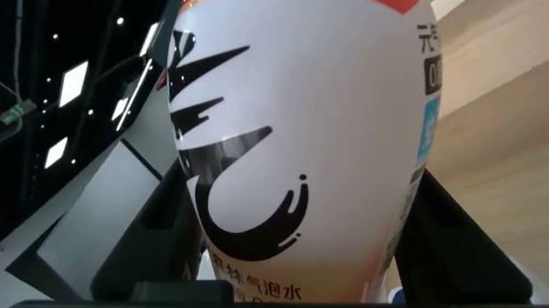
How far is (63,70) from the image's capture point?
10.324 feet

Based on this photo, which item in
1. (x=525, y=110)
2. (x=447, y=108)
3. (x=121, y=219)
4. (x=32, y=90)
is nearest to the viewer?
(x=525, y=110)

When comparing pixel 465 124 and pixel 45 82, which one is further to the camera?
pixel 45 82

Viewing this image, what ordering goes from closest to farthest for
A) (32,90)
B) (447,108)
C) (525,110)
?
(525,110) → (447,108) → (32,90)

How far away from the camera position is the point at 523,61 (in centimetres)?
38.4

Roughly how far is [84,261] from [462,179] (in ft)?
2.89

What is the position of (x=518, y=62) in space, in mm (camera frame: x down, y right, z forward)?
(-115, 307, 389)

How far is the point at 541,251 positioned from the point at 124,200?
0.71 metres

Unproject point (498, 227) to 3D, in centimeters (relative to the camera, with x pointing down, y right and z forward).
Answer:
(7.1, 21.3, 29.6)

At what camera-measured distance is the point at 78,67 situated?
3.26 metres

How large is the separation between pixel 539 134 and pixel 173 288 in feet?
1.33

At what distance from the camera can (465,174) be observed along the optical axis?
37.4cm

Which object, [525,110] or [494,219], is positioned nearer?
[494,219]

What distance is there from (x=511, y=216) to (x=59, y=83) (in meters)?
3.94

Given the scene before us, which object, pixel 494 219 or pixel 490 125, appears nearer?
pixel 494 219

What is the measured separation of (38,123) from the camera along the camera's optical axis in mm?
3296

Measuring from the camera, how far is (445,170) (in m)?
0.41

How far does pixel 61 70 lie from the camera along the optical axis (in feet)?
10.22

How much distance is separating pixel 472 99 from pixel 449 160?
96 millimetres

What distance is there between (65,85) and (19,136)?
717mm

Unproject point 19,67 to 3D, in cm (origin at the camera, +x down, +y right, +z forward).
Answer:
(-79.0, -232.6, 271.5)

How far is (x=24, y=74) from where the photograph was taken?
280.4cm

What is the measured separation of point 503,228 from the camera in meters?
0.29
